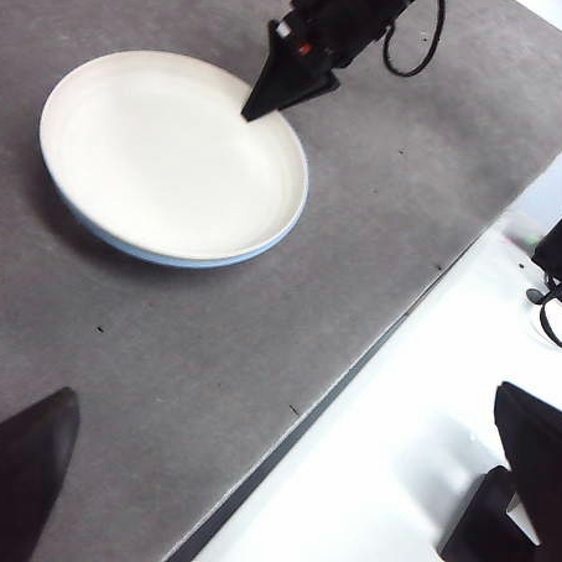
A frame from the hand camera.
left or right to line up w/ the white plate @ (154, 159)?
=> Left, I think.
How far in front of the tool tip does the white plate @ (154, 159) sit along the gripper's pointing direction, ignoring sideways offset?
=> I'd say 38.8 centimeters.
